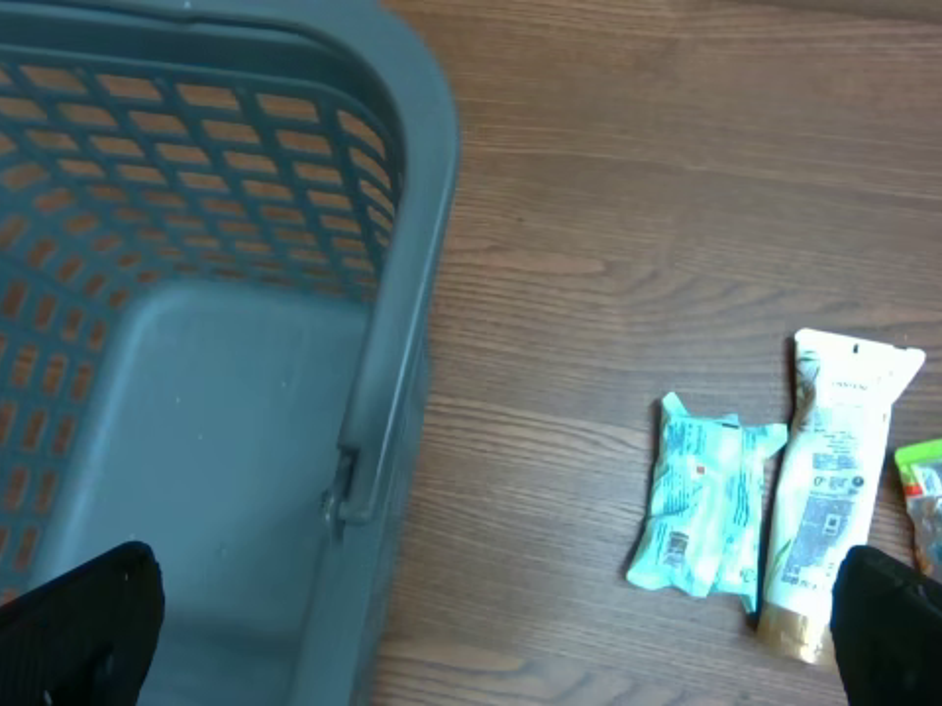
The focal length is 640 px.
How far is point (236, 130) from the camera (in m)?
0.28
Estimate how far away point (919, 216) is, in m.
0.48
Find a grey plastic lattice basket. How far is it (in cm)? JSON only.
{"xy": [157, 169], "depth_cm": 32.0}
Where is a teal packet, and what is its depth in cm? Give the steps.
Pixel: (697, 550)
Opposite edges: (690, 593), (726, 416)
Apparent size = sqrt((726 - 690)**2 + (593 - 416)**2) = 181 px
True size ~ 11.4 cm
Depth = focal length * true size / apparent size = 640 * 11.4 / 181 = 40.3 cm
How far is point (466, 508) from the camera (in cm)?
44.2
